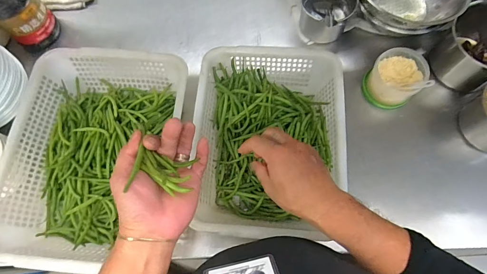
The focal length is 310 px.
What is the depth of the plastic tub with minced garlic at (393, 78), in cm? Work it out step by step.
Opposite edges: (364, 98), (424, 58)
Physical size ≈ 14.7 cm
Apparent size = √((424 − 364)² + (98 − 58)²) = 72 px
Depth = focal length × physical size / apparent size = 310 × 14.7 / 72 = 63.3 cm
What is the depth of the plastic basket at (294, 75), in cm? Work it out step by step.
Opposite edges: (265, 46), (265, 238)
Physical size ≈ 35.4 cm
Apparent size = 238 − 46 = 192 px
Depth = focal length × physical size / apparent size = 310 × 35.4 / 192 = 57.2 cm
